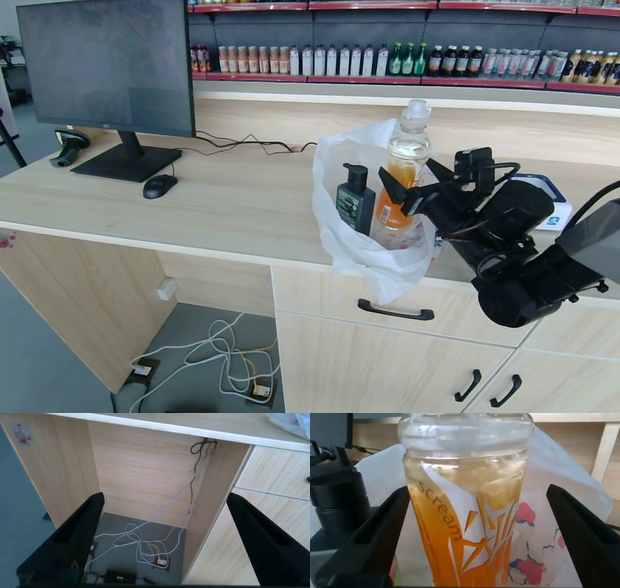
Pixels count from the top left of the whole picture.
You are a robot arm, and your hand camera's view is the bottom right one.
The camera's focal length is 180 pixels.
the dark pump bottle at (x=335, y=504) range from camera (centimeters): 10.0
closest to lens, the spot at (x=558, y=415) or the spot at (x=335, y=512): spot at (x=335, y=512)
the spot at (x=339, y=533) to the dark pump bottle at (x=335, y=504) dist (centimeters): 1.9
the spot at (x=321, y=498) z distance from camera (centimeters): 9.8
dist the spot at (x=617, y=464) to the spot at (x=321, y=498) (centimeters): 44.8
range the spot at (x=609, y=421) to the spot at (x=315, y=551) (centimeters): 38.1
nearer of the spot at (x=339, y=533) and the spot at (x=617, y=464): spot at (x=339, y=533)
